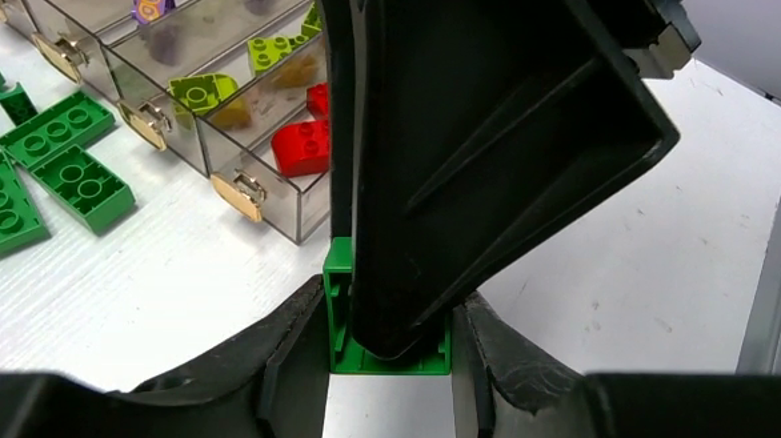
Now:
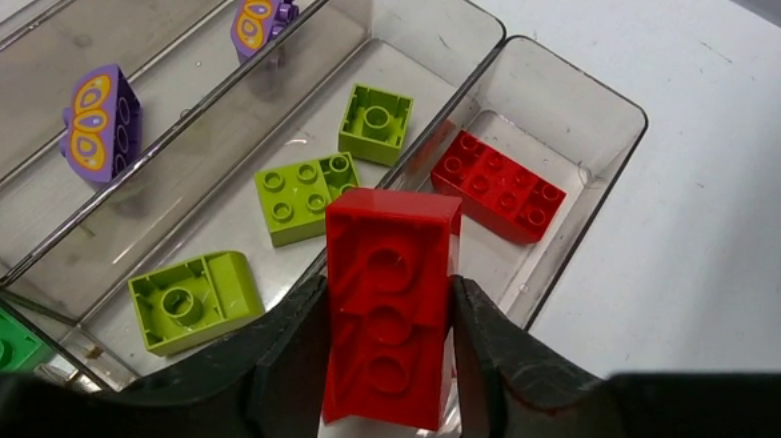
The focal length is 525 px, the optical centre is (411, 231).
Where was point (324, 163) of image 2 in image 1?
[291, 40]
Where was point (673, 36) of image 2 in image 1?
hidden
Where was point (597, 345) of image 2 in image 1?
hidden
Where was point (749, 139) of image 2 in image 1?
hidden
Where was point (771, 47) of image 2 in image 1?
hidden
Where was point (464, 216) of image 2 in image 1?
hidden
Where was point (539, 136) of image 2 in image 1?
hidden
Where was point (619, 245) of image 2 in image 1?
hidden
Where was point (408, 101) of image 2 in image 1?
hidden
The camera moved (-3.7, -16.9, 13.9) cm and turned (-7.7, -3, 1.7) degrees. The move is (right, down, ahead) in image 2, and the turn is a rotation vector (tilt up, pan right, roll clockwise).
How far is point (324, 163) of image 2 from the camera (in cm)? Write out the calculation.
Match in image 1: (291, 40)
Lens distortion: small
Corrected for the turn = (291, 40) rotated by (7.7, 3, -1.7) degrees = (306, -38)
Parallax in y = -38 - 163 = -201 px
Pixels from centre = -38 - 231 = -269 px
Depth = (focal length * move down - pixels from centre * move ahead) / parallax = (525 * (-16.9) - (-269) * 13.9) / (-201) = (-8872.5 - (-3739.1)) / (-201) = -5133.4 / (-201) = 25.5 cm
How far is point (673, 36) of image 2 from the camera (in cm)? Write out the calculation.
Match in image 1: hidden, so can't triangulate
Estimated depth ~ 35.1 cm
